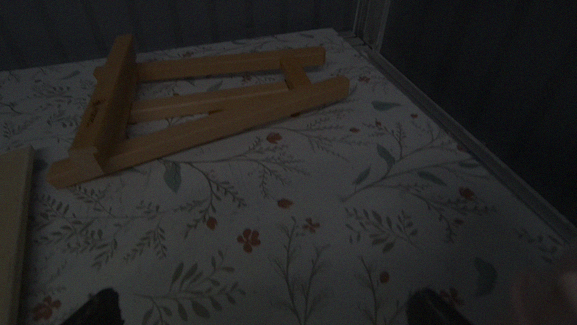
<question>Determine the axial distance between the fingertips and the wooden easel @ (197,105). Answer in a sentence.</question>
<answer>That'd be 23.3 centimetres.</answer>
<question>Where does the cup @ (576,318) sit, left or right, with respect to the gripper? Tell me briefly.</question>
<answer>Should be right.</answer>
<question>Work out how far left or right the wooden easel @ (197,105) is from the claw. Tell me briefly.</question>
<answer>7.8 centimetres to the left.</answer>
